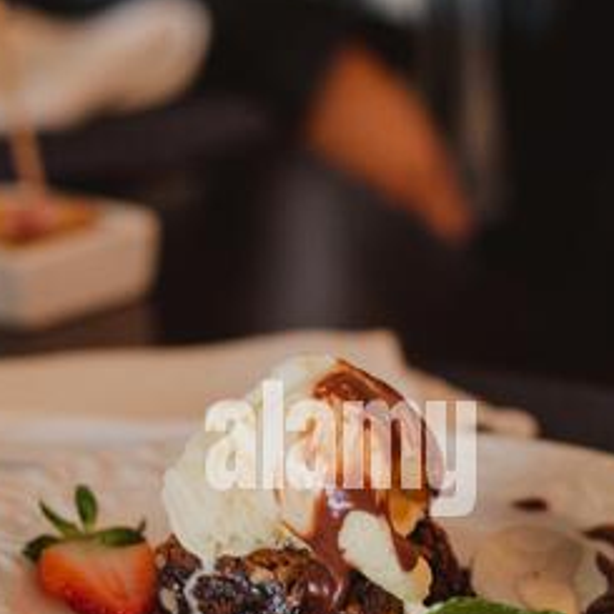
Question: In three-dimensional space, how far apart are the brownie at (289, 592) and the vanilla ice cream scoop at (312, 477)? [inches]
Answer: It's about 1.0 in.

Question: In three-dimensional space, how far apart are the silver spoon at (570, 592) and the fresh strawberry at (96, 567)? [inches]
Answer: It's about 4.4 in.

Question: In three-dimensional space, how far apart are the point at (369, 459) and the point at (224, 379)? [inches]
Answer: It's about 8.3 in.

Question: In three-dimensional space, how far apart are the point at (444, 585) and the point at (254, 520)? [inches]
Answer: It's about 1.9 in.

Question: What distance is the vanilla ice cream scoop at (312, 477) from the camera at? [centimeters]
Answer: Its depth is about 64.6 cm.

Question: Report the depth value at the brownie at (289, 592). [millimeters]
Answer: The brownie at (289, 592) sits about 649 mm away.

